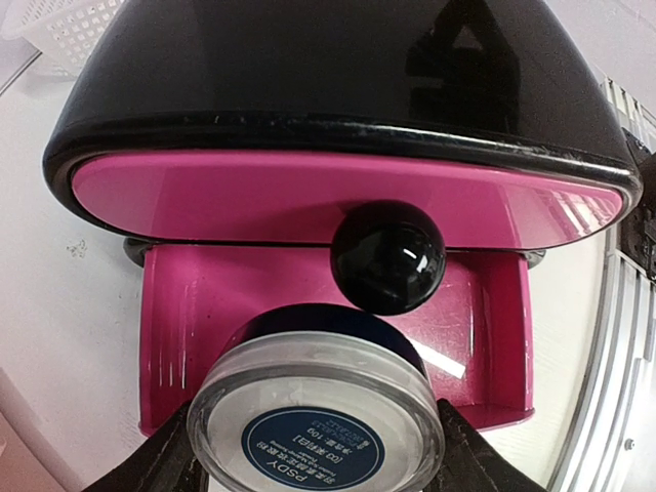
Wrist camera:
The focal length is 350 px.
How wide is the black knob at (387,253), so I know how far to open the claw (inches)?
1
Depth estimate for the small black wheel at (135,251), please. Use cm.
14
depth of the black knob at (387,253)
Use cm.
8
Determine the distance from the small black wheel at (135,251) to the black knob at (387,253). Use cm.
11
